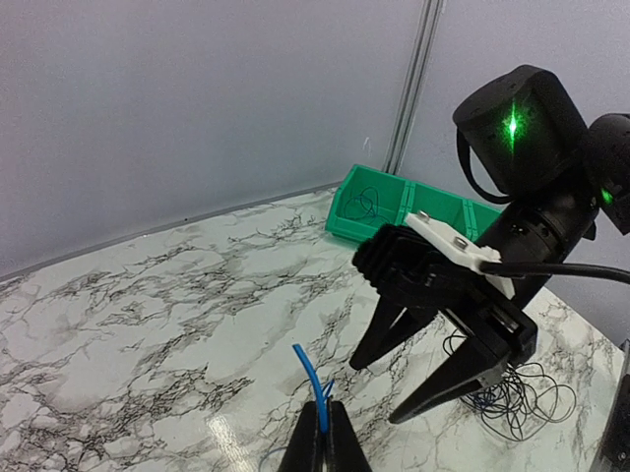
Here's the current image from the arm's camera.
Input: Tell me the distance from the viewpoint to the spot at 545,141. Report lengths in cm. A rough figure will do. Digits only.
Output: 15
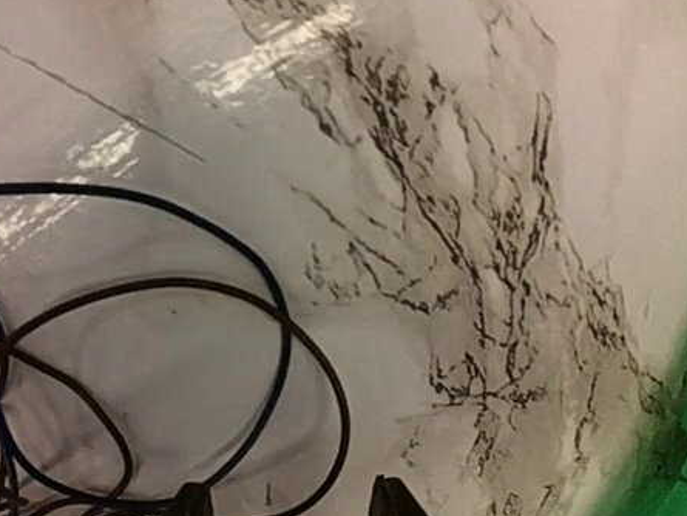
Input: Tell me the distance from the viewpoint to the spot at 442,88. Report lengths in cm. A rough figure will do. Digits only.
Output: 11
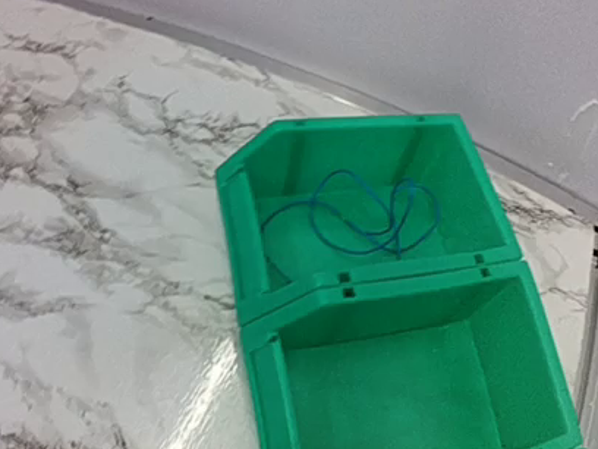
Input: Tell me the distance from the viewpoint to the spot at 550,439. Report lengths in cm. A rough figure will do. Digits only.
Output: 26
